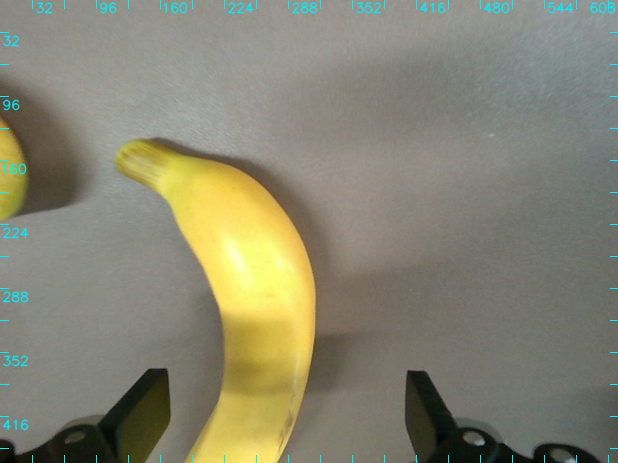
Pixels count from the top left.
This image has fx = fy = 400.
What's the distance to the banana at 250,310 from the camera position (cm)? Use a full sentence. In this image, the depth of the banana at 250,310 is roughly 14.8 cm.
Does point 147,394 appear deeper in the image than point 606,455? no
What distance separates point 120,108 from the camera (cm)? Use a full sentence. The distance from the camera to point 120,108 is 16.6 cm.
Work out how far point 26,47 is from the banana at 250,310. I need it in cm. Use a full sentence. The estimated distance from the banana at 250,310 to point 26,47 is 13.8 cm.
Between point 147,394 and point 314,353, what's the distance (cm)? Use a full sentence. The actual distance between point 147,394 and point 314,353 is close to 8.1 cm.
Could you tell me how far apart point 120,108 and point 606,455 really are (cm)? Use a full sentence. Point 606,455 lies at a distance from point 120,108 of about 27.8 cm.
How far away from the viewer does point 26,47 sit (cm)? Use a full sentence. Point 26,47 is at a depth of 16.2 cm.
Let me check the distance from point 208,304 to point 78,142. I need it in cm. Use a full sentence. Point 208,304 and point 78,142 are 9.0 cm apart.
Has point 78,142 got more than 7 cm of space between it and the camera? yes
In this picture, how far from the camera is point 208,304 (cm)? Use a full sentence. Point 208,304 is at a depth of 18.8 cm.
